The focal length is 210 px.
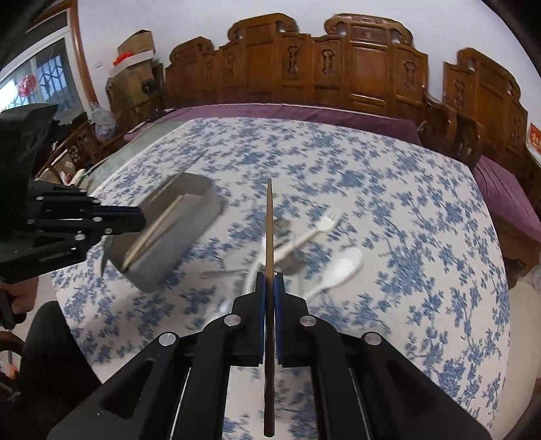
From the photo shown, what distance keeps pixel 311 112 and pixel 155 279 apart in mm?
1062

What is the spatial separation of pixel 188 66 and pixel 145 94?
18.97 inches

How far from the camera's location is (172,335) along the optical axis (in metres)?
0.066

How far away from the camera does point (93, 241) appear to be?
11.1 cm

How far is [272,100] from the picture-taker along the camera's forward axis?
3.911 feet

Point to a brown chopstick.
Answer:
[269,223]

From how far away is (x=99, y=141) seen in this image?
1.263 m

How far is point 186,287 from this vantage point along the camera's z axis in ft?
0.869

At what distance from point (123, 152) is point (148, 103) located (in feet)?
3.943

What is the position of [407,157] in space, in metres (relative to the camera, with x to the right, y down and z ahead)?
(0.354, -0.181, 0.426)

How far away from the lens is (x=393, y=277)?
238 millimetres

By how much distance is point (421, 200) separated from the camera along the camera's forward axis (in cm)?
32.3

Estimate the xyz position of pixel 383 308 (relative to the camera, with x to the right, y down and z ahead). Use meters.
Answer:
(0.140, 0.097, 0.213)

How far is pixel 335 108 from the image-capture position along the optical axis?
101.6cm

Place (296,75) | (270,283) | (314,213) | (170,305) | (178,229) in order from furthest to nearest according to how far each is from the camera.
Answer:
(296,75) > (314,213) > (178,229) > (170,305) > (270,283)

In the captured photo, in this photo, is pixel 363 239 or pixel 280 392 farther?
pixel 363 239

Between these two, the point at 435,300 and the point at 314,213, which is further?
the point at 314,213

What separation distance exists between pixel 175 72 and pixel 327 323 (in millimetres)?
2146
